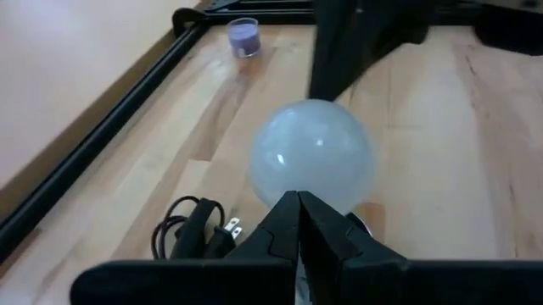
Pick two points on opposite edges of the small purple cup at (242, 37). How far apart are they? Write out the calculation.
True span ≈ 4.8 cm
Opposite edges: (229, 39), (259, 36)
Span in the image = sqrt((259 - 229)^2 + (39 - 36)^2) = 30 px
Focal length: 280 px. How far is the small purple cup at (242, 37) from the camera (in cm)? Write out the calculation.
Depth = focal length * true span / span in the image = 280 * 4.8 / 30 = 44.8 cm
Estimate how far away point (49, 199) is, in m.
0.288
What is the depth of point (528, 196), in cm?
23.3
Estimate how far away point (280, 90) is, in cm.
37.4
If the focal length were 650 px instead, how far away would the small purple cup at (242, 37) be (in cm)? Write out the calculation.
Depth = focal length * true span / span in the image = 650 * 4.8 / 30 = 104.0 cm
